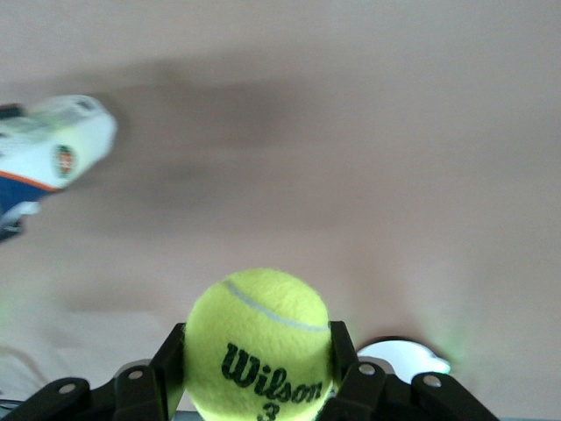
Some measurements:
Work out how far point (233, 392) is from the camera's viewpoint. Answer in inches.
Around 4.7 inches.

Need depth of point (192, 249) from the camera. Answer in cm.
Around 54.5 centimetres.

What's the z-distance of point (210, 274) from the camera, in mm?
Around 571 millimetres.

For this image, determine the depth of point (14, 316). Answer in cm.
Around 70.6 centimetres.

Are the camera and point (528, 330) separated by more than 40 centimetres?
Yes.

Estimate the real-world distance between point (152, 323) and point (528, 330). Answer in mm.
Around 676 millimetres.

